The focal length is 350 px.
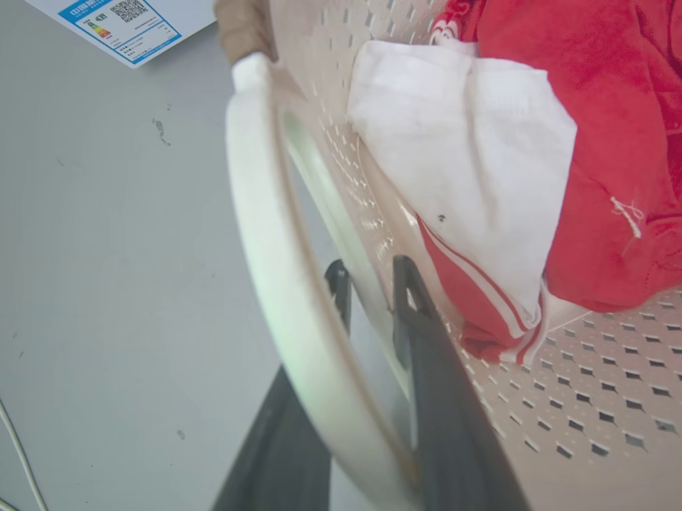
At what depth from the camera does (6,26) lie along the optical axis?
497 millimetres

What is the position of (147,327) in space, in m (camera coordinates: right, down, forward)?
(-0.256, 0.095, 0.493)

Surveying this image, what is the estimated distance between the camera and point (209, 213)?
462 millimetres

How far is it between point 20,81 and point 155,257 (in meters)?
0.311

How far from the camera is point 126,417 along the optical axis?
19.93 inches

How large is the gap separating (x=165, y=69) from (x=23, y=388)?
488mm

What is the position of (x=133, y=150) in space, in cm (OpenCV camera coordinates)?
(-26.3, -13.5, 46.7)

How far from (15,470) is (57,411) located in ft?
0.386

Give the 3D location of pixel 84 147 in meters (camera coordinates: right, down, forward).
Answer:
(-0.335, -0.142, 0.480)

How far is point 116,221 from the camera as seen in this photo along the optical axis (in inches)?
19.28

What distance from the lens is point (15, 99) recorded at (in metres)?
0.499

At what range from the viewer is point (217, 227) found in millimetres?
464

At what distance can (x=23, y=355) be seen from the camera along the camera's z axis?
0.528m

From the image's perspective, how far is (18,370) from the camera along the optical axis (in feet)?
1.737

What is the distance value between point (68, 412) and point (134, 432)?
3.96 inches

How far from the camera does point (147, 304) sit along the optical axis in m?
0.491

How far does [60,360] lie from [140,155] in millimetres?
310

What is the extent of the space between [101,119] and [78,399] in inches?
15.01
